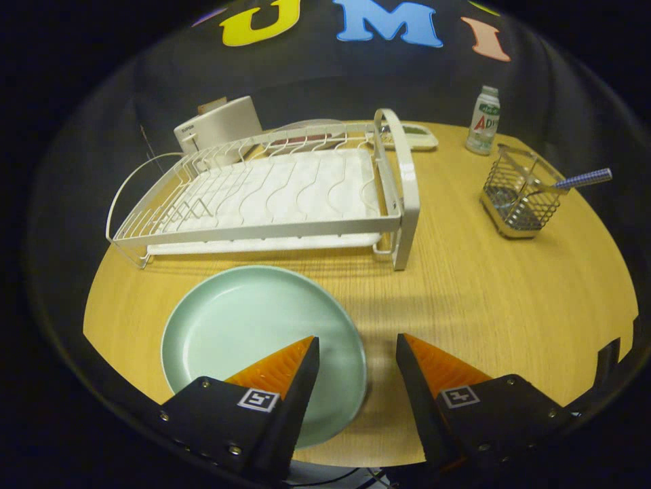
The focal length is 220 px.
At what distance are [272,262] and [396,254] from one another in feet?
0.458

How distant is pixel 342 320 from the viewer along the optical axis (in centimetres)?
16.9

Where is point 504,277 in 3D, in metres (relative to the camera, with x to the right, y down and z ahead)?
(0.191, 0.040, 0.181)

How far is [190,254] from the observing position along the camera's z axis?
29.6 cm

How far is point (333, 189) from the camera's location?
0.317m

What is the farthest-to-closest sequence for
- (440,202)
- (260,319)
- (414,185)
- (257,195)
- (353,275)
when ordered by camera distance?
(257,195), (440,202), (353,275), (260,319), (414,185)

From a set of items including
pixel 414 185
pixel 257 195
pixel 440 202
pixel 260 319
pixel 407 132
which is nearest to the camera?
pixel 414 185

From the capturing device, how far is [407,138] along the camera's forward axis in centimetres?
41.6

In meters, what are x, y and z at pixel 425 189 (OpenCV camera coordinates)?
(0.151, -0.100, 0.308)

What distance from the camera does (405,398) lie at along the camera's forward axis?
4.88 inches

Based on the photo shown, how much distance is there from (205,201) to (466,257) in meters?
0.419

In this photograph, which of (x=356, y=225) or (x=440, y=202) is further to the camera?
(x=440, y=202)

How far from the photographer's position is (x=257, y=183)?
361mm

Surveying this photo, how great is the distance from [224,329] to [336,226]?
0.159 metres

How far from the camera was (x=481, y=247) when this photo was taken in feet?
0.703

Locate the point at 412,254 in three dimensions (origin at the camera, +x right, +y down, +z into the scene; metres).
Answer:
(0.093, 0.012, 0.226)

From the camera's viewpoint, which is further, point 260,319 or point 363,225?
point 260,319

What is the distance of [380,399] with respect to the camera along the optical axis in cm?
12.8

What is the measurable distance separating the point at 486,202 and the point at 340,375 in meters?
0.309

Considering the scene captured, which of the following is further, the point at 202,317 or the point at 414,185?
the point at 202,317

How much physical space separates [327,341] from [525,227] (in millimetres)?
288

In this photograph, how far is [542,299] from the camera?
147 mm

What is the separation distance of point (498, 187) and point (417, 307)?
246 millimetres
